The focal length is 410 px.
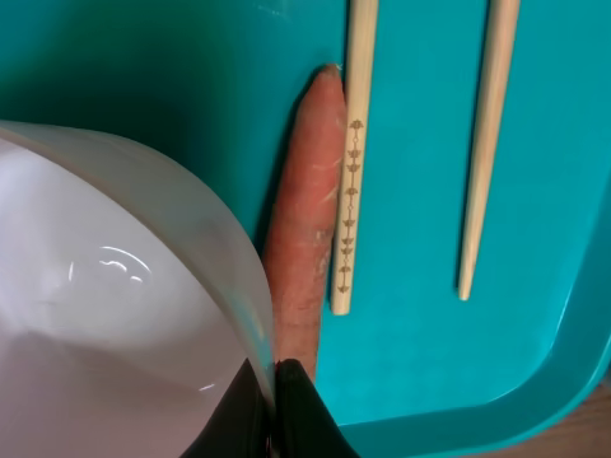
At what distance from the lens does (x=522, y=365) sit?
0.660 ft

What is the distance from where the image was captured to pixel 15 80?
0.110 m

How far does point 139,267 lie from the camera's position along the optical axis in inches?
5.00

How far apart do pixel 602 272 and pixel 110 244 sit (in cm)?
18.8

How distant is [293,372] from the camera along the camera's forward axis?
82mm

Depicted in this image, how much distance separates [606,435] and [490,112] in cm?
21.5

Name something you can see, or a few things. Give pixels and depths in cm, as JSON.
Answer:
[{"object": "wooden chopsticks", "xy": [350, 166], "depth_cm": 13.3}, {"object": "white bowl", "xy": [56, 280], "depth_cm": 12.6}, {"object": "orange carrot", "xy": [302, 242], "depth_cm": 12.6}]

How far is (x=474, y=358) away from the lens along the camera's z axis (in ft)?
0.631

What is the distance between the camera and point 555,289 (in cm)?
18.4

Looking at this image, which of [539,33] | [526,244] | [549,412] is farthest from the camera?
[549,412]

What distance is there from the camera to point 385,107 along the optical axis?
0.133 m

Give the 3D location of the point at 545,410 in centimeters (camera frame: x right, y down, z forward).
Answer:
(11.1, 8.4, 19.9)

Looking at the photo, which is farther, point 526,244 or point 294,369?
point 526,244

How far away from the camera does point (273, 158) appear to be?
0.133m

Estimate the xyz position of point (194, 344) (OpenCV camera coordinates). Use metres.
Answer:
(-0.036, 0.037, 0.130)

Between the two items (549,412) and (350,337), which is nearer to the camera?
(350,337)

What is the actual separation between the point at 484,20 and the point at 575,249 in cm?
10.3

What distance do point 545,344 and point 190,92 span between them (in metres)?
0.188
